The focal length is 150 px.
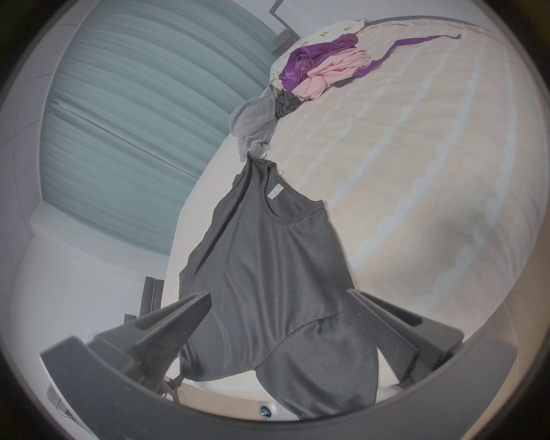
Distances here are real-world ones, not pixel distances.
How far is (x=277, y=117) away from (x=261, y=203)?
0.353 metres

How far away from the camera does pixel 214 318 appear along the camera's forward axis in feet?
0.905

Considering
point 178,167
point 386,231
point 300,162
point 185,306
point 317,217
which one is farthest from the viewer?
point 178,167

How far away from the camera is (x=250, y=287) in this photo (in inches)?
9.14

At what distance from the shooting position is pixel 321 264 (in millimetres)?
161

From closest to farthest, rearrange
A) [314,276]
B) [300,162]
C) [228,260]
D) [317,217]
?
[314,276], [317,217], [300,162], [228,260]

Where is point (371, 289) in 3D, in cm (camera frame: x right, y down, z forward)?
(9.2, 6.6, 11.9)

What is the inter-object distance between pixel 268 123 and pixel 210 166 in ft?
2.561

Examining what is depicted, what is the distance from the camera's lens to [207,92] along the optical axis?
3.419 ft

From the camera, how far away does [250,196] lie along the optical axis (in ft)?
1.119

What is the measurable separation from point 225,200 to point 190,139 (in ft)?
4.473

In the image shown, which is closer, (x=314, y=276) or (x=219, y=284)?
(x=314, y=276)

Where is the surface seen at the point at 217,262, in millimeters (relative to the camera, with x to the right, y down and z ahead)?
(-143, 106, 352)

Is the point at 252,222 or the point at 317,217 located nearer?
the point at 317,217

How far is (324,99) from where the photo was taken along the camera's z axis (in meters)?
0.299

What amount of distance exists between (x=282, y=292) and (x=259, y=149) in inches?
13.82

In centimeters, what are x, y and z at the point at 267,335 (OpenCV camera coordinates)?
(-0.9, 15.5, 16.9)

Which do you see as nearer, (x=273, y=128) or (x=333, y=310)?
(x=333, y=310)

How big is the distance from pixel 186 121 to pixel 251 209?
1.495 metres

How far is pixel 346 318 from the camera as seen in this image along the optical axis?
118 mm

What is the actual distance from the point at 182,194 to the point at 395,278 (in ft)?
6.680

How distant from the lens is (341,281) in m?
0.138

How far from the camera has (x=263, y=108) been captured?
404mm
